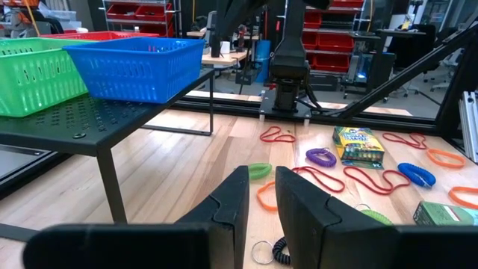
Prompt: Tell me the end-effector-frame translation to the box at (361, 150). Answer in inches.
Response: right by 8.0, then down by 4.5, then forward by 11.8

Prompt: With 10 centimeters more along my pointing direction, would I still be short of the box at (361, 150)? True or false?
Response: true

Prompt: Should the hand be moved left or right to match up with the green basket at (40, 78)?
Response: left

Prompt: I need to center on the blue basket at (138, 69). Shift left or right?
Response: left

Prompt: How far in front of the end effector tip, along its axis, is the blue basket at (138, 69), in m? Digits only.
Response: 0.153

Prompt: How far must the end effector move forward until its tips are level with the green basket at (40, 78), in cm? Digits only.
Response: 14.6

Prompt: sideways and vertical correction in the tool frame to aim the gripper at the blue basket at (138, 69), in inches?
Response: left by 4.5, then up by 1.4

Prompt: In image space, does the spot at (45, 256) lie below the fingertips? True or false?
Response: true

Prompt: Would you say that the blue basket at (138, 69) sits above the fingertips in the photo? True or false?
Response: true

